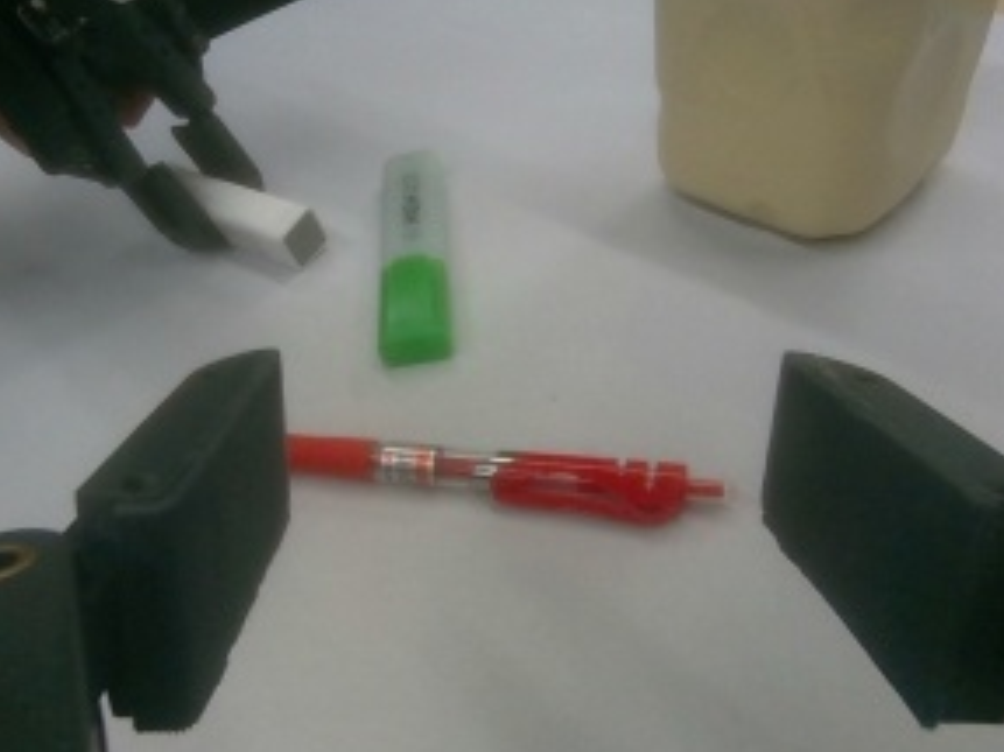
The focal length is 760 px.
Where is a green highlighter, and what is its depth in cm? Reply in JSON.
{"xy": [414, 337], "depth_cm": 24.4}
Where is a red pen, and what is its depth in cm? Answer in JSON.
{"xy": [624, 491], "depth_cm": 19.2}
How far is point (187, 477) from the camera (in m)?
0.069
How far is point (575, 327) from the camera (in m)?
0.252
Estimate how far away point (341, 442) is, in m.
0.218
